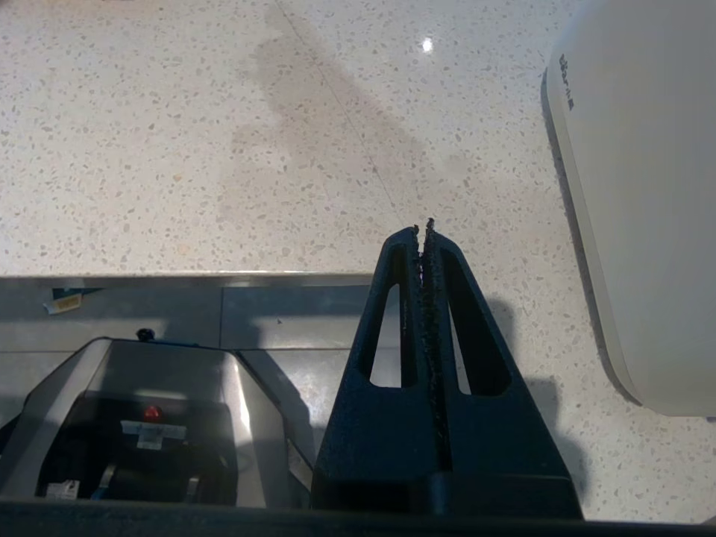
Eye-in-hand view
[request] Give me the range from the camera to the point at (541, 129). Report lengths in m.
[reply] 0.309 m.
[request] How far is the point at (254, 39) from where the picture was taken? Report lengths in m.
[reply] 0.321 m.
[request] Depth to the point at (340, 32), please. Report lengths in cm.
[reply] 32.2 cm.
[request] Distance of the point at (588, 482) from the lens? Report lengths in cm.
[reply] 26.4 cm.
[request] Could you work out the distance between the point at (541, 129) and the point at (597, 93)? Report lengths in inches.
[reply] 2.3 in.
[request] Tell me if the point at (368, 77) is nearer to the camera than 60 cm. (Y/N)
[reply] Y.
